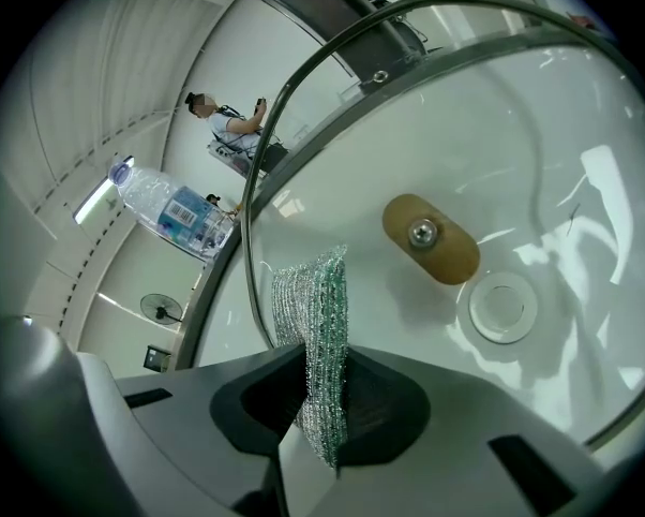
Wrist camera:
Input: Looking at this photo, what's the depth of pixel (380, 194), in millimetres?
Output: 116
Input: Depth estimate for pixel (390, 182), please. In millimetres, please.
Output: 111
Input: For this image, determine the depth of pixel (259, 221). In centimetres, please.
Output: 17.5
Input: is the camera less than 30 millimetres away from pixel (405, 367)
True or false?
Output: false
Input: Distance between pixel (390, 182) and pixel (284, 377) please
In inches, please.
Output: 5.6
